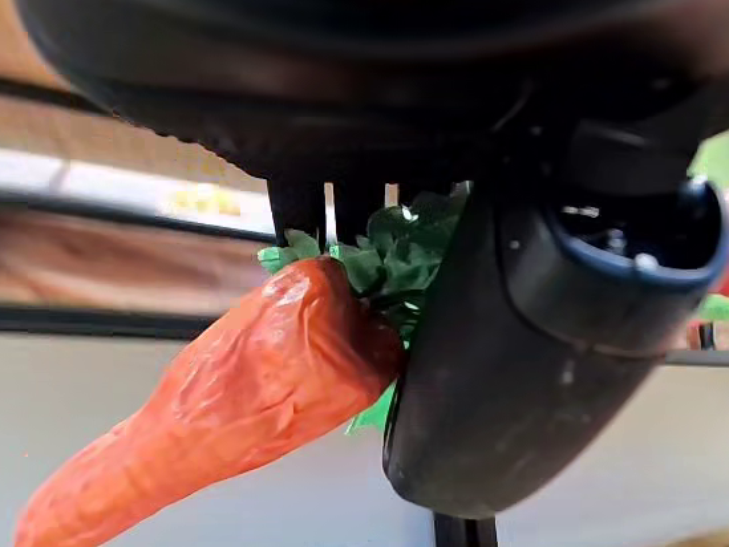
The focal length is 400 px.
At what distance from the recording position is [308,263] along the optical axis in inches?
3.27

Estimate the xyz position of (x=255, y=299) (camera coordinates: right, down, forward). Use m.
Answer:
(-0.021, 0.005, 0.081)

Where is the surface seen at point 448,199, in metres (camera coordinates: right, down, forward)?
(0.019, -0.017, 0.089)

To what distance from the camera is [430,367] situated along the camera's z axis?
75mm

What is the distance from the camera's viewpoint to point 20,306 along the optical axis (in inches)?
10.30

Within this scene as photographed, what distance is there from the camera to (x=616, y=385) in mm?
61

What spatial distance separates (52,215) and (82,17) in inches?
11.88

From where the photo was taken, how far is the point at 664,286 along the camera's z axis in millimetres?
51

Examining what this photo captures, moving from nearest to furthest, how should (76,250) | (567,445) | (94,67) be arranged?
(94,67) < (567,445) < (76,250)

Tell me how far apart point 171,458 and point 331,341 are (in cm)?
4.4

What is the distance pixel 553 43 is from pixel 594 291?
0.031 metres

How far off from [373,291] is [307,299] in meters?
0.022

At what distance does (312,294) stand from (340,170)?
0.079 ft

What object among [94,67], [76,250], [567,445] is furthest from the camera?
[76,250]

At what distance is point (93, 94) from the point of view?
52 millimetres

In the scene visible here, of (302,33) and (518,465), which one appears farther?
(518,465)

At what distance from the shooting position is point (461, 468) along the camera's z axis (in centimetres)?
8.0

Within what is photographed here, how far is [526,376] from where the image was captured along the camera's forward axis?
0.062 metres

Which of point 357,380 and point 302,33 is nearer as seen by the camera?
point 302,33

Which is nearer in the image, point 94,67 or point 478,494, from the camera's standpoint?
point 94,67

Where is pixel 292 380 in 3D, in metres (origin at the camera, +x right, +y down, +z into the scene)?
(-0.013, 0.020, 0.076)

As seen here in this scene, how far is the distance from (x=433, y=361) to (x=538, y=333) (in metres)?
0.023

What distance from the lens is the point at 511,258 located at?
2.22 inches
